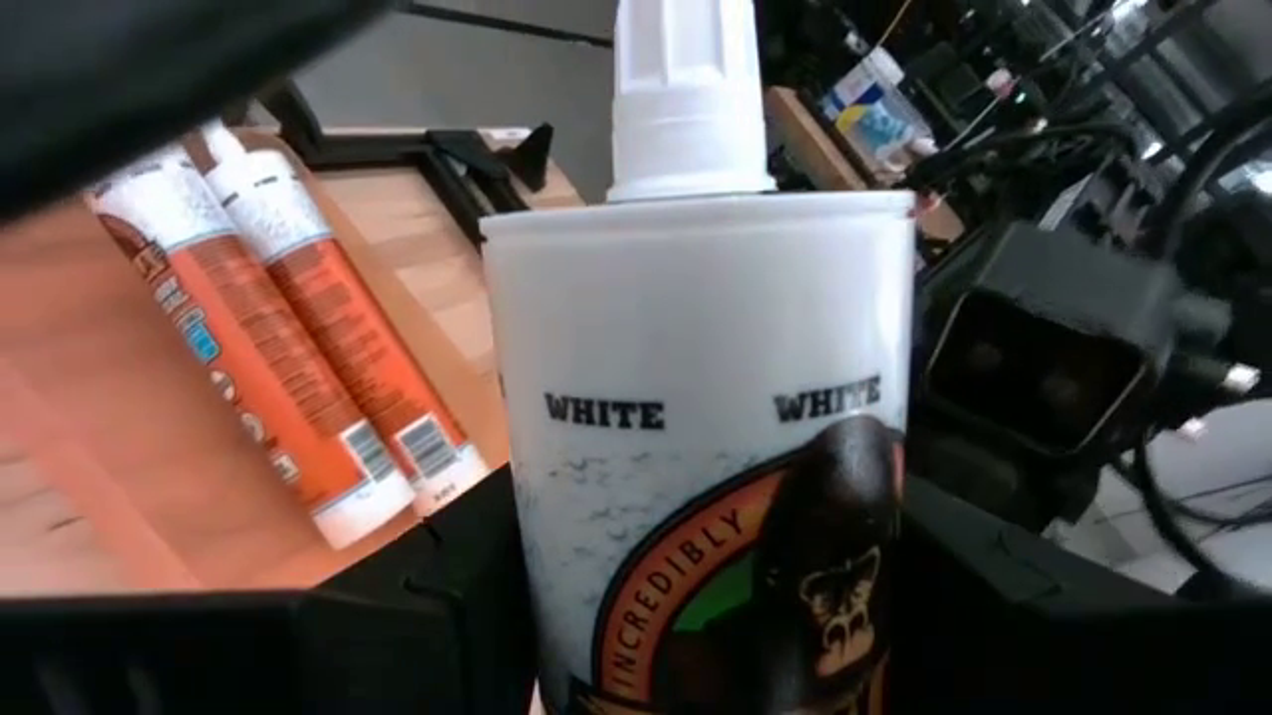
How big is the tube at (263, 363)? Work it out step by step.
True span ≈ 20.5 cm
Edge pixels: (130, 168), (375, 527)
Apparent span = √((375 - 130)² + (527 - 168)²) = 435 px
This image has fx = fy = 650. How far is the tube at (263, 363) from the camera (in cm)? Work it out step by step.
Depth = focal length · true span / apparent span = 650 · 20.5 / 435 = 30.6 cm
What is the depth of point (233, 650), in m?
0.035
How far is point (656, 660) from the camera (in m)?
0.068
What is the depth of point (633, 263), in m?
0.060
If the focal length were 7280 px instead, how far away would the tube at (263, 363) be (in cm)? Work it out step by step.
Depth = focal length · true span / apparent span = 7280 · 20.5 / 435 = 343.1 cm
